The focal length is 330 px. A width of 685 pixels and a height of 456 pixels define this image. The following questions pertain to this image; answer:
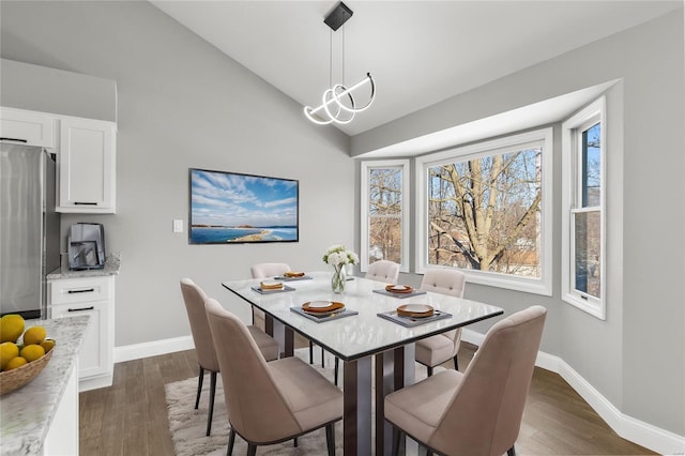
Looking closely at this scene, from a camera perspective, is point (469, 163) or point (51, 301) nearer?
point (51, 301)

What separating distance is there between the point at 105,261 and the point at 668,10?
4471mm

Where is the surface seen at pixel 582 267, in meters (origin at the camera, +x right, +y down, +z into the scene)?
(1.99, 0.32, 2.73)

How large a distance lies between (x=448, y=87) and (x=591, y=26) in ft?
3.74

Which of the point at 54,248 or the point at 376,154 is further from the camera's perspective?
the point at 376,154

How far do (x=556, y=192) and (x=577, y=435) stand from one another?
1922 mm

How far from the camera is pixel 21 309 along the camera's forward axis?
2152 millimetres

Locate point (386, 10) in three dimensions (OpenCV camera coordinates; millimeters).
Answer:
(337, -1652, 2496)

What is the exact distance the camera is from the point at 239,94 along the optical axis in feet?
12.5

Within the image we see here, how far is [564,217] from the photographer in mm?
2885

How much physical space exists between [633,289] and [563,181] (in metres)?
1.15

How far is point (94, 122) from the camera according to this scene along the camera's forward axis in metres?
2.78

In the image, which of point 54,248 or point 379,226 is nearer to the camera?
point 54,248

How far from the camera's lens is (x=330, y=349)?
4.39 feet

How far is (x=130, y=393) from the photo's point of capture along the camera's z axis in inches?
101

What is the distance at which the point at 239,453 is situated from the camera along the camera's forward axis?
1878 millimetres

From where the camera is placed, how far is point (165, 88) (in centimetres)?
338

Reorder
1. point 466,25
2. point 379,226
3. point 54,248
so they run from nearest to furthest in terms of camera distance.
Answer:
point 466,25, point 54,248, point 379,226

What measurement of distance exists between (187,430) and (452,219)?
3.32 meters

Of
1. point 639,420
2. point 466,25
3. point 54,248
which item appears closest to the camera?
point 639,420

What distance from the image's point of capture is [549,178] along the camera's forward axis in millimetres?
3012

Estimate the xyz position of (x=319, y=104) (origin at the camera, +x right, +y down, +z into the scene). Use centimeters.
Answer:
(-29, -153, 408)

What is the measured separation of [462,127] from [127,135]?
3249 millimetres
